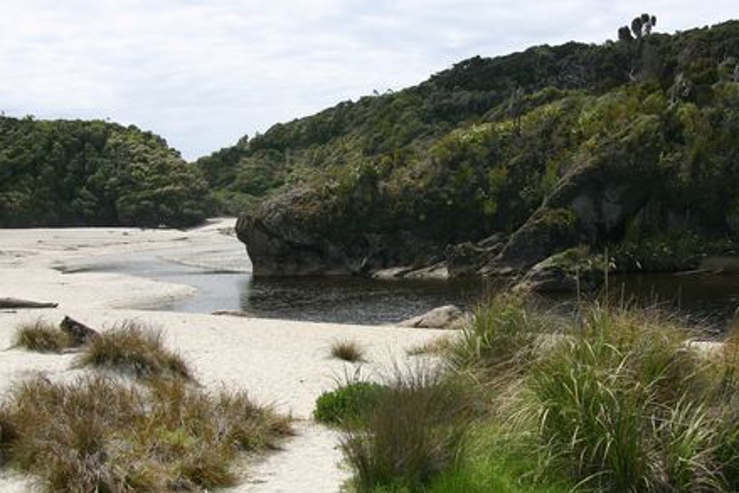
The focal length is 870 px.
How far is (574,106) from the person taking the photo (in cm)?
5995

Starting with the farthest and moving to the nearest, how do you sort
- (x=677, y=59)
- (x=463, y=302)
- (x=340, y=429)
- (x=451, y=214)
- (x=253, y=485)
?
(x=677, y=59) → (x=451, y=214) → (x=463, y=302) → (x=340, y=429) → (x=253, y=485)

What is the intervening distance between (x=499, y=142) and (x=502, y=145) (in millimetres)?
427

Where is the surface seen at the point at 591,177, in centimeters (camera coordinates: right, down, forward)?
(1243, -385, 4780)

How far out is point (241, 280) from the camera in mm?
49787

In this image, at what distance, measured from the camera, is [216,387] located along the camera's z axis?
14871 mm

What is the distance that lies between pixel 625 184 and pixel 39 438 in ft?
137

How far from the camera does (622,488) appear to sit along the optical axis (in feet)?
26.8

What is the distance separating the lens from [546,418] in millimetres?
9074

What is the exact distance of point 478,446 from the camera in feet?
31.9

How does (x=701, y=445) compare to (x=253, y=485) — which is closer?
(x=701, y=445)

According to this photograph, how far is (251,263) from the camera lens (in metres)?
58.5

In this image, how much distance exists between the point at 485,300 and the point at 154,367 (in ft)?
19.9

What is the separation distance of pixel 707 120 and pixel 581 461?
42369mm

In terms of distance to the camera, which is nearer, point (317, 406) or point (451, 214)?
point (317, 406)

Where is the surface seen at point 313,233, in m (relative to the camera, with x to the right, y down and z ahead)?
(-3.45, -0.84, 55.14)

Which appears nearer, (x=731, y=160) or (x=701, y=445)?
(x=701, y=445)

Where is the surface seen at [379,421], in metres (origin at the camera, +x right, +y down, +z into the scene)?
(0.12, 1.87, 9.30)

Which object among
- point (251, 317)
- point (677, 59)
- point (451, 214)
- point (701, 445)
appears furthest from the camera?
point (677, 59)

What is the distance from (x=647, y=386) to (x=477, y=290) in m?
31.7

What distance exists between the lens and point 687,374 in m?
8.97

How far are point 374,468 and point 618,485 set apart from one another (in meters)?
2.47

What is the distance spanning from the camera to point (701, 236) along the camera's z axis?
46.2 meters
